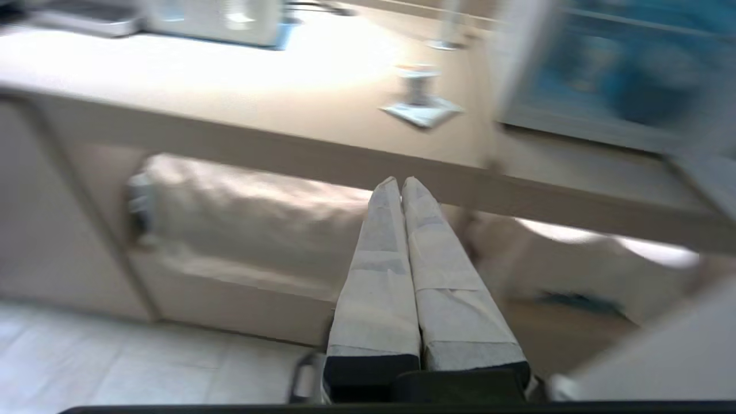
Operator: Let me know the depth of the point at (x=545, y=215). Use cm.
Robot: 68.9 cm from the camera.
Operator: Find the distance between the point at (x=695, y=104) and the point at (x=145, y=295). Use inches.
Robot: Just about 56.0 in.
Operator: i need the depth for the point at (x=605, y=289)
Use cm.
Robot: I'd say 98.6 cm.
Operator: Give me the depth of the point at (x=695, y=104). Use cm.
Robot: The point at (x=695, y=104) sits about 66.8 cm away.
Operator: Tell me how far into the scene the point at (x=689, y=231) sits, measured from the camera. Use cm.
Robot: Around 66.9 cm.
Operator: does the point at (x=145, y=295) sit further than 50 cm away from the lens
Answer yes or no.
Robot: Yes
